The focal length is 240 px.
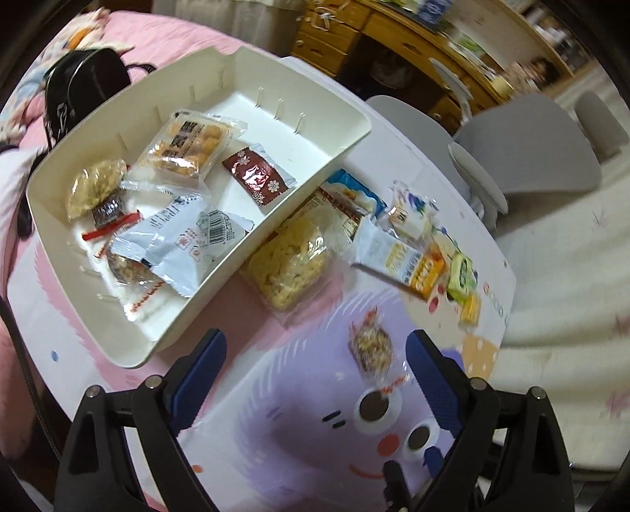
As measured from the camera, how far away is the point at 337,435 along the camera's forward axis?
219 mm

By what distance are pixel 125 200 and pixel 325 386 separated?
12.08 inches

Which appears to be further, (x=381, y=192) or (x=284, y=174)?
(x=381, y=192)

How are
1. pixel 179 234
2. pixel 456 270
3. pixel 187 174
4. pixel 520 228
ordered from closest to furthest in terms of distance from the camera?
pixel 179 234 → pixel 187 174 → pixel 456 270 → pixel 520 228

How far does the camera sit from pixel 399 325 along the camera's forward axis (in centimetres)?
27.0

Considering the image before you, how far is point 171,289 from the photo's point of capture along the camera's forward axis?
0.21 metres

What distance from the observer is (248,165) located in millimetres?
247

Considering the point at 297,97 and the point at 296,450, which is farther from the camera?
the point at 297,97

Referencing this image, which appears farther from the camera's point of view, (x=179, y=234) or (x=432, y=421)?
(x=432, y=421)

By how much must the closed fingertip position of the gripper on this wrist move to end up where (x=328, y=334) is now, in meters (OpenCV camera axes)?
(0.016, 0.034, 0.114)

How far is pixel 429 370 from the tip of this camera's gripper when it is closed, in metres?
0.07

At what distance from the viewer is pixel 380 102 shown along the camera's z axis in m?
0.69

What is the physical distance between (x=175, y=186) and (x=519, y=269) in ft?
2.14

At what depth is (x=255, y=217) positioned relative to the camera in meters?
0.25

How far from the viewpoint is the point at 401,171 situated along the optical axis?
0.33 metres

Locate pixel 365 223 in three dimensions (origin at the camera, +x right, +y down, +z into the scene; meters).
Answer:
(0.057, -0.048, 0.260)

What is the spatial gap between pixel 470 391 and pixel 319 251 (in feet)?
0.56

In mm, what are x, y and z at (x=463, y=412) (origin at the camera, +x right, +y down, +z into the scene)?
(48, 47, 57)

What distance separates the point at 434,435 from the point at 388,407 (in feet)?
0.36

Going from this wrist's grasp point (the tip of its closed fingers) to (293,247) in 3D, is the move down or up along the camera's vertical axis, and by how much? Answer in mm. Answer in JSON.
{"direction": "up", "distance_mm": 53}

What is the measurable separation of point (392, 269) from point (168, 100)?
1.179 ft

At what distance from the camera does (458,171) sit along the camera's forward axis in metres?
0.40

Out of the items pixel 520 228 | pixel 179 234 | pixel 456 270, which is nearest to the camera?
pixel 179 234

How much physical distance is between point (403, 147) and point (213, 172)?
301 mm

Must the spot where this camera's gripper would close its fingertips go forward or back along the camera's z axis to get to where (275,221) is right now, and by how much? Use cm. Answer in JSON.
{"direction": "forward", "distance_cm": 7.3}

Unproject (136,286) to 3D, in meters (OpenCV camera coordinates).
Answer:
(-0.178, 0.019, 0.196)

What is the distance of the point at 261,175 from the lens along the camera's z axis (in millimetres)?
243
